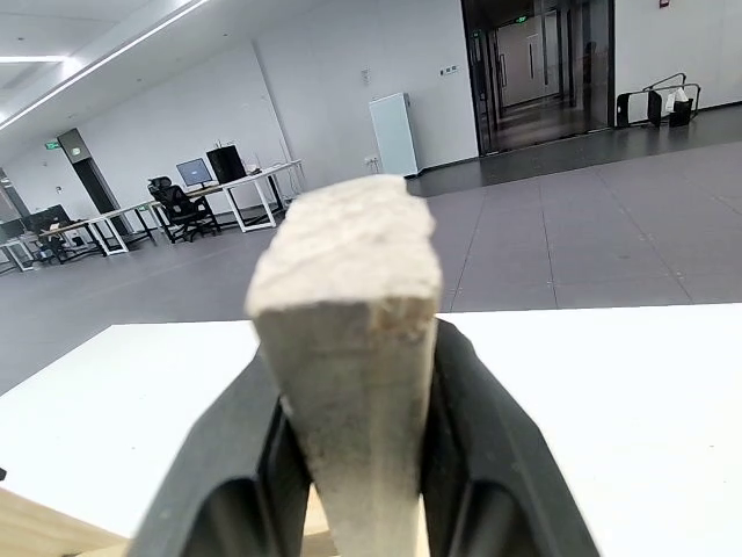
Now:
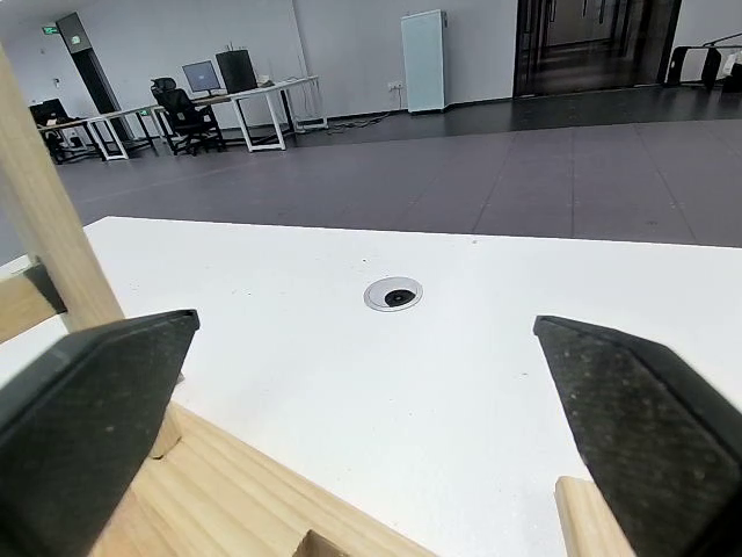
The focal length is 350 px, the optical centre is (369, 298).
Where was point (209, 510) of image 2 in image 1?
out of view
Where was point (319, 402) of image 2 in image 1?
hidden
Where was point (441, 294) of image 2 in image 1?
hidden
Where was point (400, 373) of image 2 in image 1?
hidden
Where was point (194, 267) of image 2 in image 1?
[192, 371]
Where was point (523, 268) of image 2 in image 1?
[479, 344]
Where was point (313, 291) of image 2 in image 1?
hidden
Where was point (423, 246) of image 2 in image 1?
hidden
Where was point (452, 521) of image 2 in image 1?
out of view
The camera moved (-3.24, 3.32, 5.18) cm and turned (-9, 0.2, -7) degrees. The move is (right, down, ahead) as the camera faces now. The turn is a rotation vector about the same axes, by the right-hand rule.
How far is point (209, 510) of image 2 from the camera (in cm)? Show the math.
In image 1: out of view, so can't triangulate
Depth by eye ≈ 17.4 cm
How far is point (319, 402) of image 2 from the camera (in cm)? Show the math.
In image 1: hidden, so can't triangulate
Depth by eye ≈ 24.8 cm
